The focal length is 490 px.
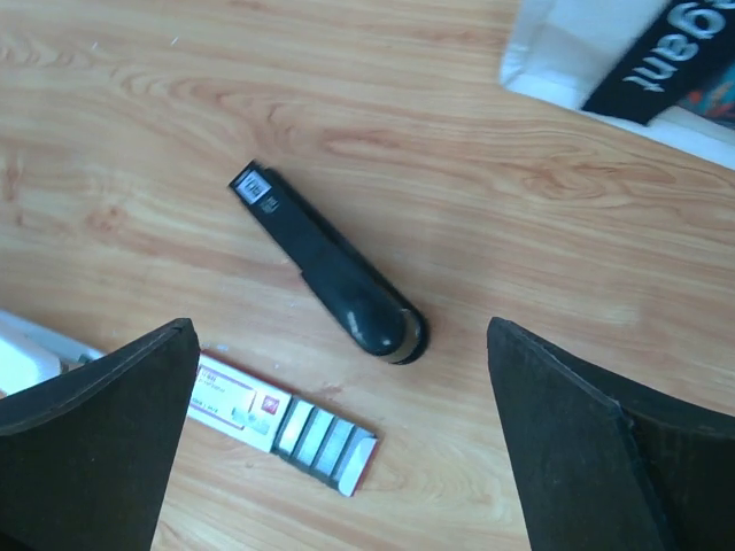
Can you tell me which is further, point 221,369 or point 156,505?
point 221,369

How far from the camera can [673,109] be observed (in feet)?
0.847

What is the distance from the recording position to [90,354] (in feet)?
1.030

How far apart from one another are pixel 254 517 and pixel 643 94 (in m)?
0.326

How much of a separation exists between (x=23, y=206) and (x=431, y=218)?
0.970 ft

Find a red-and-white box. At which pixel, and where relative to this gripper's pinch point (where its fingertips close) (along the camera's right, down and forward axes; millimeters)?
(232, 402), offset (-70, 62, 154)

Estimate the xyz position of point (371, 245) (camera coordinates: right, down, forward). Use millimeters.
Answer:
(2, -19, 310)

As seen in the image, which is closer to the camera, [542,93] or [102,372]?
[102,372]

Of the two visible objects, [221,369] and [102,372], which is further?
[221,369]

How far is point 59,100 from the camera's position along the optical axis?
0.350 m

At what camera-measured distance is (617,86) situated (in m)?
0.258

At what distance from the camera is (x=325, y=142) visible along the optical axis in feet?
1.048

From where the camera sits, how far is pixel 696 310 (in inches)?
11.11

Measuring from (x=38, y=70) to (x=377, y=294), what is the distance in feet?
1.056

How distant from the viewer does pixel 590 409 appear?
8.8 cm

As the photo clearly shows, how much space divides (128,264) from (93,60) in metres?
0.156

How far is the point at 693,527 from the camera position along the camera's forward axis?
65 mm

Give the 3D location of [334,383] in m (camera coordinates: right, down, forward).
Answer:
(-0.021, 0.067, 0.306)
